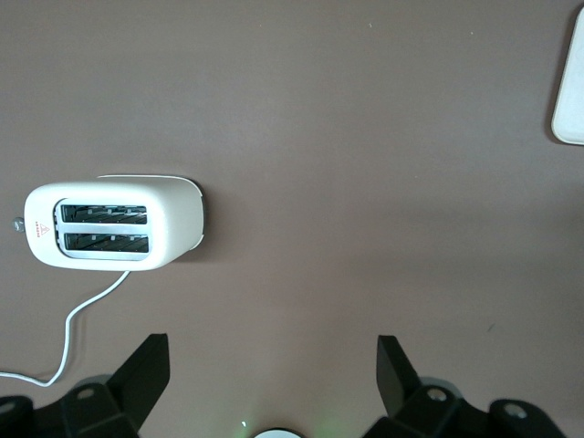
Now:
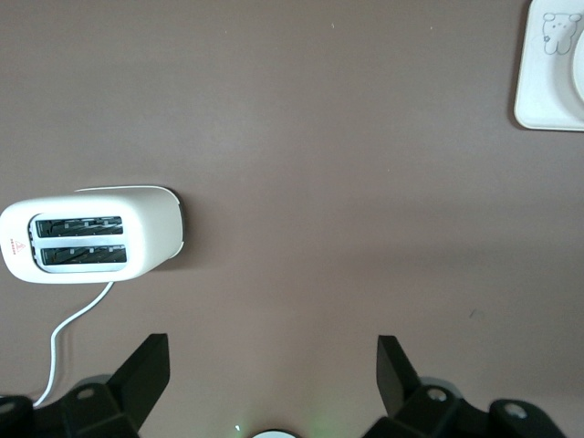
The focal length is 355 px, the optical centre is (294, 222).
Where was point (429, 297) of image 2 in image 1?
[447, 308]
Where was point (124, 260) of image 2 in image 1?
[146, 250]
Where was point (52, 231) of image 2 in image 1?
[76, 216]
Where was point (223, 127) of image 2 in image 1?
[250, 122]
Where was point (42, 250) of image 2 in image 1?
[65, 234]
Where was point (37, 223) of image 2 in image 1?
[63, 207]
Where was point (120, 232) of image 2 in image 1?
[144, 222]
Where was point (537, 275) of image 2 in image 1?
[561, 294]
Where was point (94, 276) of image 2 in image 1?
[113, 264]
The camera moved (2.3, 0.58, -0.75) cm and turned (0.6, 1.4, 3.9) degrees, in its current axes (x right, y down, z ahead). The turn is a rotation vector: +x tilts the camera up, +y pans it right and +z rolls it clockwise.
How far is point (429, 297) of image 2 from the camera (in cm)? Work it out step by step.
Match in image 1: (447, 308)
Lens distortion: small
Corrected for the turn = (447, 308) rotated by (-0.6, -1.4, -3.9) degrees = (443, 301)
Disparity in x = 443 − 429 = 14 px
Pixels from centre = 443 − 294 = 149 px
Depth = (focal length × move right − pixels from centre × move ahead) ÷ disparity = (355 × 2.3 − 149 × (-0.75)) ÷ 14 = (816.5 − (-111.75)) ÷ 14 = 928.25 ÷ 14 = 66.3 cm
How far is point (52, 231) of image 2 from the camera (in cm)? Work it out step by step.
Match in image 1: (76, 216)
Lens distortion: small
Corrected for the turn = (76, 216) rotated by (-0.6, -1.4, -3.9) degrees = (64, 235)
Disparity in x = 64 − 52 = 12 px
Pixels from centre = 64 − 294 = -230 px
Depth = (focal length × move right − pixels from centre × move ahead) ÷ disparity = (355 × 2.3 − (-230) × (-0.75)) ÷ 12 = (816.5 − 172.5) ÷ 12 = 644 ÷ 12 = 53.7 cm
